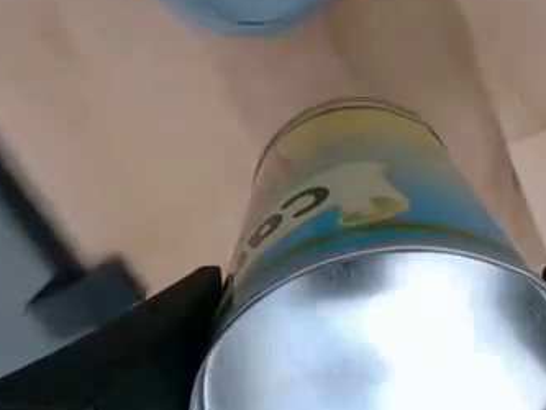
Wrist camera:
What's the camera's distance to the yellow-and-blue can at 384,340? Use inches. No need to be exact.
about 3 inches
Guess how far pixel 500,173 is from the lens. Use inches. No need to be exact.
about 8 inches
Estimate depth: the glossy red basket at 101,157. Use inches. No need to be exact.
not in the image
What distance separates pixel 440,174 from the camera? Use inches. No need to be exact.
about 4 inches
